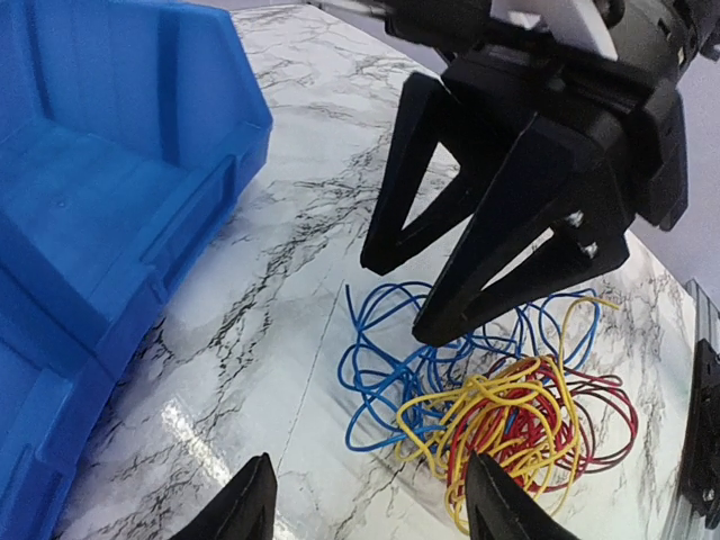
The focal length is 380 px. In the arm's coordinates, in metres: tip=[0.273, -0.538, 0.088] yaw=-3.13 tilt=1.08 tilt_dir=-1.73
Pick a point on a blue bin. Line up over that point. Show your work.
Blue bin: at (136, 120)
Where the gripper would land: (320, 489)
Gap right in the image ≈ -0.143 m
Gap up in the image ≈ 0.188 m
Image right, in the arm's axes = (cos(yaw), sin(yaw)) = (cos(-3.13), sin(-3.13)) = (-1.000, -0.012)
Image up, in the arm's axes = (-sin(yaw), cos(yaw)) = (0.012, -1.000)
Move = gap right × image right + gap up × image up = -0.143 × (-1.000, -0.012) + 0.188 × (0.012, -1.000) = (0.145, -0.186) m
New position = tip + move = (0.273, -0.538) + (0.145, -0.186) = (0.418, -0.724) m
Distance to move = √(0.145² + (-0.186)²) = 0.236 m
Lined up to begin with (within 0.02 m)? 0.236 ≥ 0.02, so no
